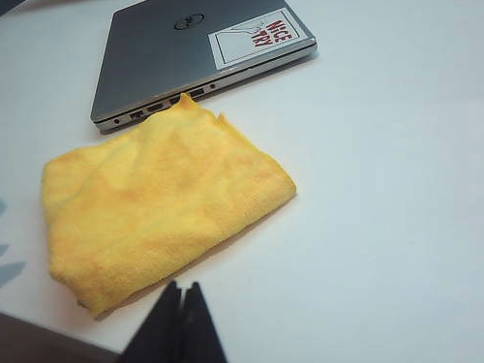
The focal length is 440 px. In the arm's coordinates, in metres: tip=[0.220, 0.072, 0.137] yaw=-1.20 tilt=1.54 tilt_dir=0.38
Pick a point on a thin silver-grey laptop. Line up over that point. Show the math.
Thin silver-grey laptop: pixel (188, 45)
Going straight down, the gripper lands: below the image
Error right in the image: about -0.074 m
Error up in the image: about 0.404 m
Image right, in the arm's axes = (cos(yaw), sin(yaw)) = (cos(-1.20), sin(-1.20)) = (0.362, -0.932)
Image up, in the arm's axes = (-sin(yaw), cos(yaw)) = (0.932, 0.362)
Move = error right * image right + error up * image up = -0.074 * (0.362, -0.932) + 0.404 * (0.932, 0.362) = (0.350, 0.215) m
Target = tip + move = (0.220, 0.072) + (0.350, 0.215) = (0.570, 0.287) m
Length of the move = sqrt(0.350^2 + 0.215^2) = 0.411 m
Already lined up (within 0.02 m)? 0.411 >= 0.02, so no
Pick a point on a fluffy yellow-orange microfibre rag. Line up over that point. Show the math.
Fluffy yellow-orange microfibre rag: pixel (157, 204)
Going straight down, the gripper lands: below the image
Error right in the image: about -0.076 m
Error up in the image: about 0.160 m
Image right, in the arm's axes = (cos(yaw), sin(yaw)) = (cos(-1.20), sin(-1.20)) = (0.362, -0.932)
Image up, in the arm's axes = (-sin(yaw), cos(yaw)) = (0.932, 0.362)
Move = error right * image right + error up * image up = -0.076 * (0.362, -0.932) + 0.160 * (0.932, 0.362) = (0.122, 0.129) m
Target = tip + move = (0.220, 0.072) + (0.122, 0.129) = (0.342, 0.201) m
Length of the move = sqrt(0.122^2 + 0.129^2) = 0.178 m
Already lined up (within 0.02 m)? 0.178 >= 0.02, so no
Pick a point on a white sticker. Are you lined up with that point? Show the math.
White sticker: pixel (261, 36)
Going straight down, the gripper lands: below the image
Error right in the image: about 0.010 m
Error up in the image: about 0.372 m
Image right, in the arm's axes = (cos(yaw), sin(yaw)) = (cos(-1.20), sin(-1.20)) = (0.362, -0.932)
Image up, in the arm's axes = (-sin(yaw), cos(yaw)) = (0.932, 0.362)
Move = error right * image right + error up * image up = 0.010 * (0.362, -0.932) + 0.372 * (0.932, 0.362) = (0.350, 0.125) m
Target = tip + move = (0.220, 0.072) + (0.350, 0.125) = (0.570, 0.197) m
Length of the move = sqrt(0.350^2 + 0.125^2) = 0.372 m
Lined up (within 0.02 m)? 0.372 >= 0.02, so no
